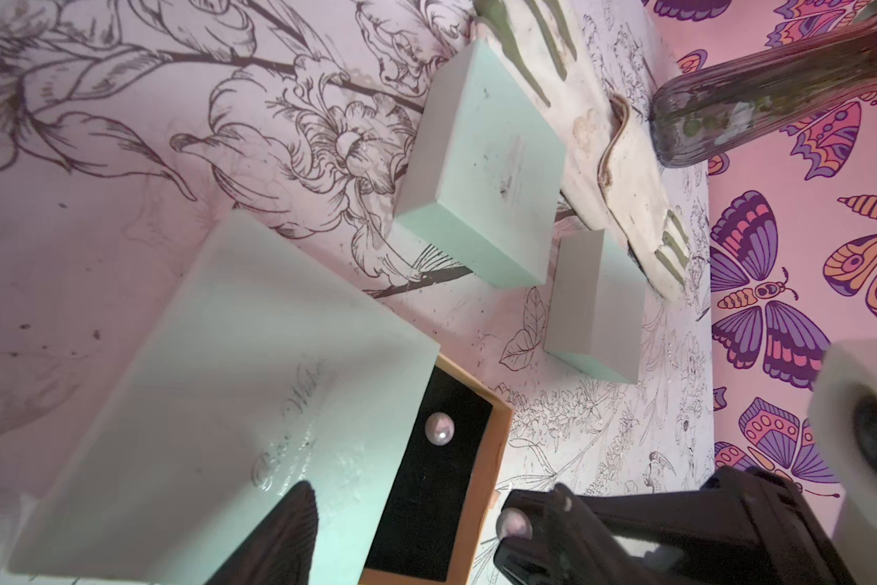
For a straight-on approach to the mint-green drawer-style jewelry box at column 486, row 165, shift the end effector 27 mm right and 68 mm up.
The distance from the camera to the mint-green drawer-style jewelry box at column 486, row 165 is 177 mm.
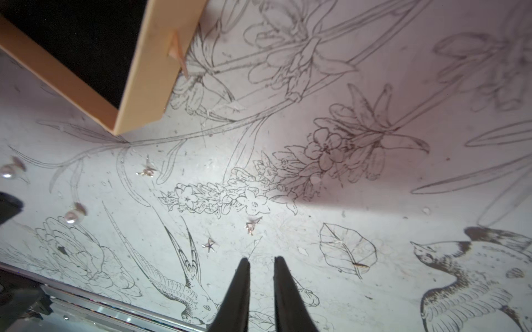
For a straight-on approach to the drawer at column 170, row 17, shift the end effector 35 mm left and 102 mm up.
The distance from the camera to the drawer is 71 mm.
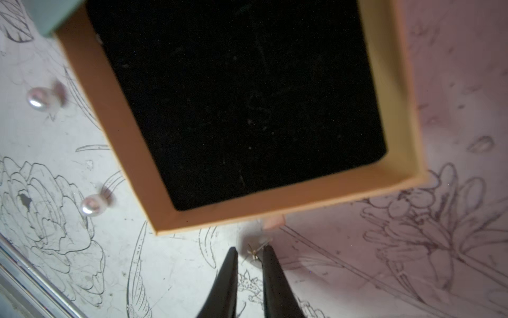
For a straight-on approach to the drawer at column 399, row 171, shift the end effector 39 mm right and 63 mm up.
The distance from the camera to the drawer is 47 mm.
